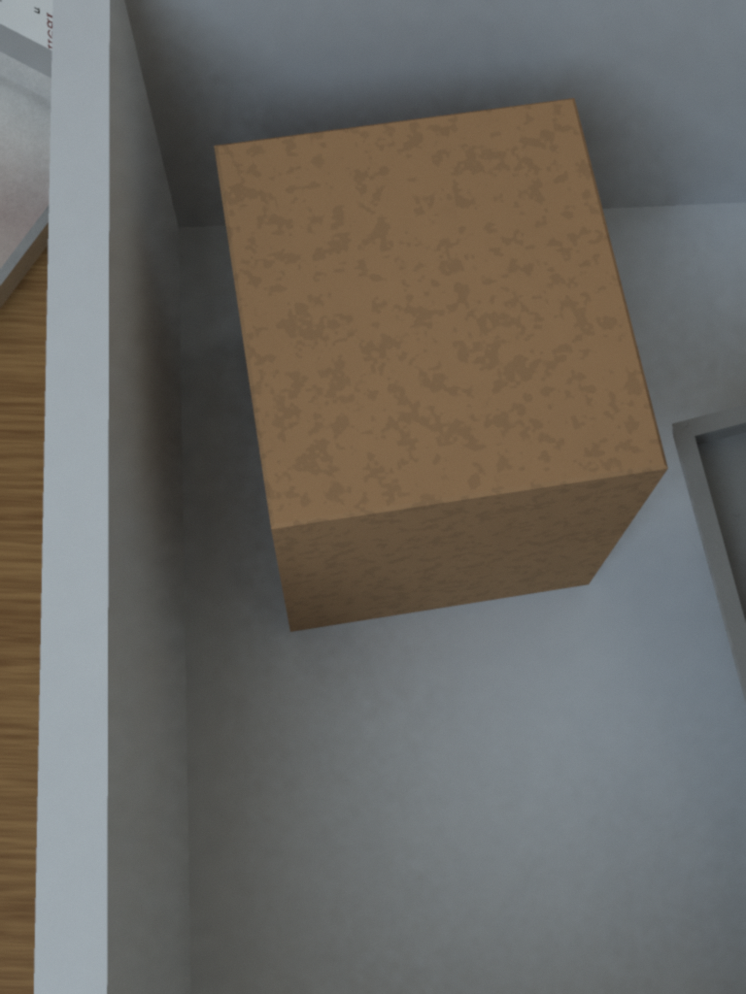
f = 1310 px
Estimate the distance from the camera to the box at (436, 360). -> approx. 0.269 m
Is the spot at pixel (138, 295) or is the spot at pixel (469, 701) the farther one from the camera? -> the spot at pixel (469, 701)
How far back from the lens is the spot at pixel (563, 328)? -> approx. 0.272 m
